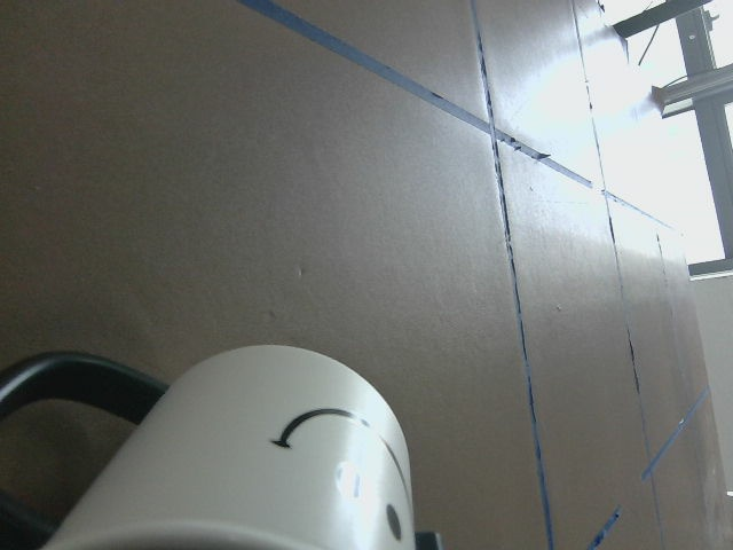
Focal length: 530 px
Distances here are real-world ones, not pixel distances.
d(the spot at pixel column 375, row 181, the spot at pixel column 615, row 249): 23 inches.
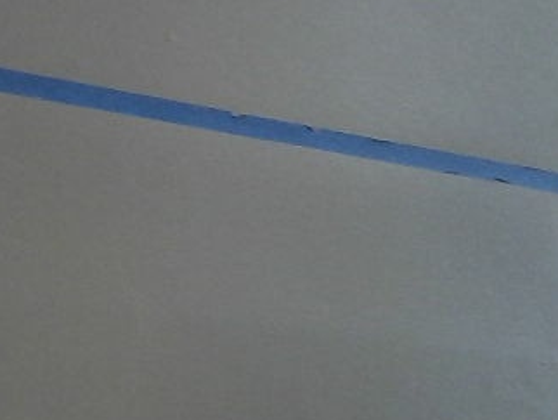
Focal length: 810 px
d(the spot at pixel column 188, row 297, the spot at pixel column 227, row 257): 1 inch.
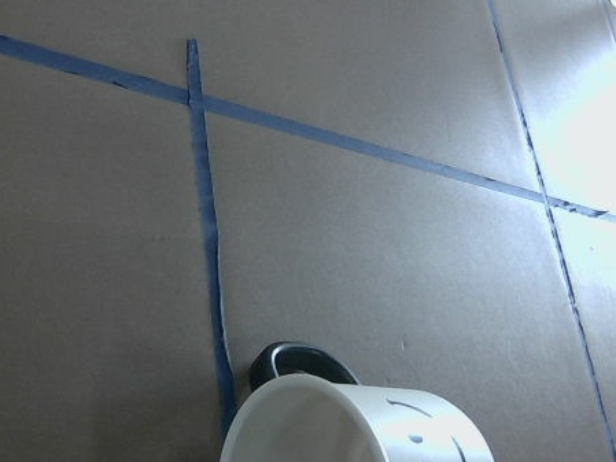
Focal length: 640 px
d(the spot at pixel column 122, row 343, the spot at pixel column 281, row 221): 5 inches.
